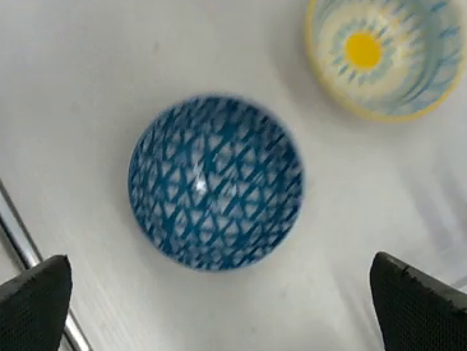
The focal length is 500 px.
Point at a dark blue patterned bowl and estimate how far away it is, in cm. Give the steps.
Location: (214, 198)
Opposite edges: (128, 183), (303, 183)
Size in the image = 303 - 128 = 175 px
True size ~ 11.9 cm
Distance = focal length * true size / size in the image = 500 * 11.9 / 175 = 34.0 cm
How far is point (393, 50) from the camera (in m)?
0.400
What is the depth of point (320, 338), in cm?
40.1
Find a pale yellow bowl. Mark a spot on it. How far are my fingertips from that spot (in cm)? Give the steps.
Where the fingertips would meet: at (221, 254), depth ~ 14.9 cm
Pale yellow bowl: at (388, 33), depth ~ 40.0 cm
Ahead = object depth - fingertip depth = 40.0 - 14.9 = 25.1 cm
Right of the fingertips ~ 13.1 cm
Down from the fingertips ~ -14.6 cm
Distance = sqrt(ahead**2 + right**2 + down**2) = sqrt(25.1**2 + 13.1**2 + (-14.6)**2) = 31.9 cm
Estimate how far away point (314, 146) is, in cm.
40.2
